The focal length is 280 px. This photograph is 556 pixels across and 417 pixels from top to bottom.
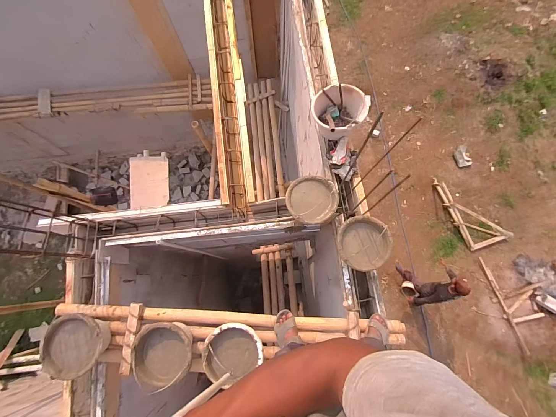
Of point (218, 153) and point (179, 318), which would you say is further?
point (218, 153)

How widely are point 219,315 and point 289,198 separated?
671 mm

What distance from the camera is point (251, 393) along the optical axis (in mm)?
369

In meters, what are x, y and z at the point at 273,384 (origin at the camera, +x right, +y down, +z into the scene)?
(-0.006, 0.232, 0.367)

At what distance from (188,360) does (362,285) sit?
3.021ft

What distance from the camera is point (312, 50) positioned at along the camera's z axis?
200.5 cm

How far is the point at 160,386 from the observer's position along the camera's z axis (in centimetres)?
117.1

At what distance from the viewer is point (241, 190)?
179.0 centimetres

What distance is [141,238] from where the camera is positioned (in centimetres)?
153.2

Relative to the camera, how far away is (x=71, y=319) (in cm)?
121.9

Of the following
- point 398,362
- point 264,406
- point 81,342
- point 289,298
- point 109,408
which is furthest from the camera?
point 289,298

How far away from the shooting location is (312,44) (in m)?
1.995

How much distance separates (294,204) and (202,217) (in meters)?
0.582

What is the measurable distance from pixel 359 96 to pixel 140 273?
5.689 ft

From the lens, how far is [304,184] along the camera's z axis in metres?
1.408

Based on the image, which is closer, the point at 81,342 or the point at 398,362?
the point at 398,362

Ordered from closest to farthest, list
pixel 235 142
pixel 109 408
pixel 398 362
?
1. pixel 398 362
2. pixel 109 408
3. pixel 235 142

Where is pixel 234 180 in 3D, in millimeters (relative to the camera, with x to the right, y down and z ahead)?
(-283, -182, 1826)

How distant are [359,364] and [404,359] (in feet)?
0.159

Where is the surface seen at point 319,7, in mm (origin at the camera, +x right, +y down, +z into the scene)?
(281, -1368, 1896)

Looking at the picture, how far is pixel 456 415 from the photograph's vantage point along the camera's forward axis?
0.675 feet

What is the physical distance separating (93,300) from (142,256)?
0.448m

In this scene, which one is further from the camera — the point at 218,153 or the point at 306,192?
the point at 218,153
